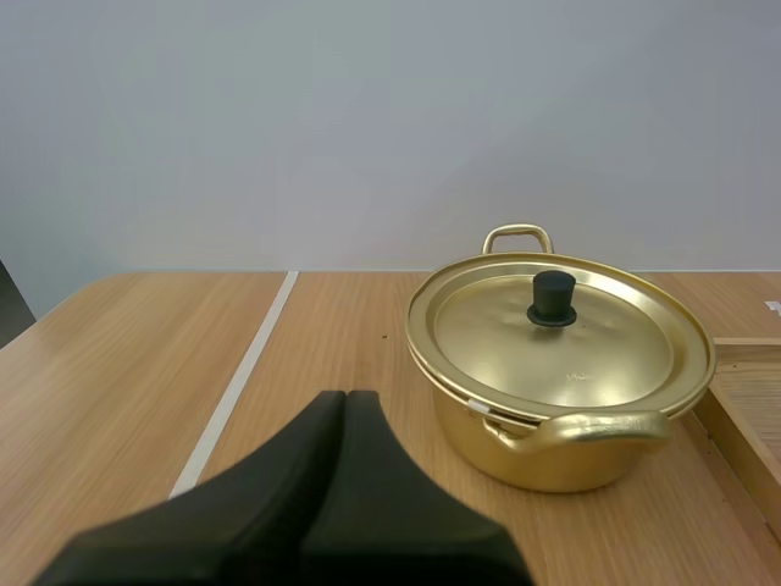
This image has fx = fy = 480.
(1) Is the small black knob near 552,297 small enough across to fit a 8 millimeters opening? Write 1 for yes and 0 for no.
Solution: 0
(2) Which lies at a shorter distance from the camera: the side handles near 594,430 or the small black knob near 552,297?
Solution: Pretty sure it's the side handles.
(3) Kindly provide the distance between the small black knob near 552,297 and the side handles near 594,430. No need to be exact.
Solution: I'd say 8 centimeters.
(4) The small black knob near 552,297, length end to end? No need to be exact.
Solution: Somewhere around 3 centimeters.
